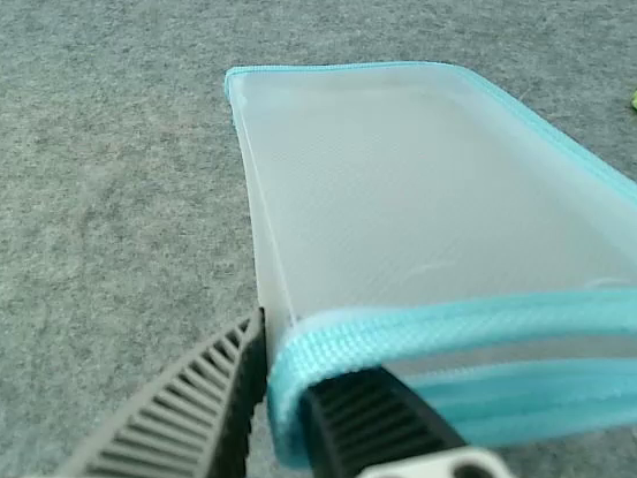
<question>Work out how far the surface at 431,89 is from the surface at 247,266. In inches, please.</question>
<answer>5.4 inches</answer>
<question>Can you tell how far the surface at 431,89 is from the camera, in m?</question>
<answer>0.279 metres</answer>
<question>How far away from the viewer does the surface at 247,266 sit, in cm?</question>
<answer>23.7 centimetres</answer>
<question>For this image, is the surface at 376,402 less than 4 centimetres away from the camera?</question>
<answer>no</answer>
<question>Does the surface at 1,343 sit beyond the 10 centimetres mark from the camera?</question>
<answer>yes</answer>
